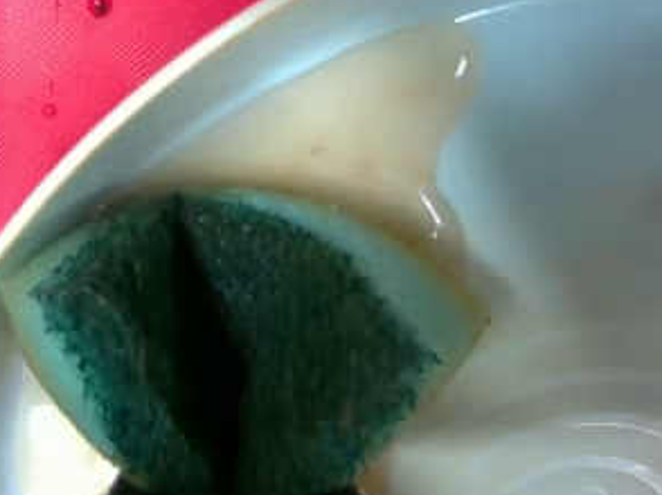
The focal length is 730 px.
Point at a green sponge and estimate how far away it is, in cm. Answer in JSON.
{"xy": [246, 334], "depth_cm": 7.4}
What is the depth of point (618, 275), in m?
0.090
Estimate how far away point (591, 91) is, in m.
0.082
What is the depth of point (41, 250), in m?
0.080
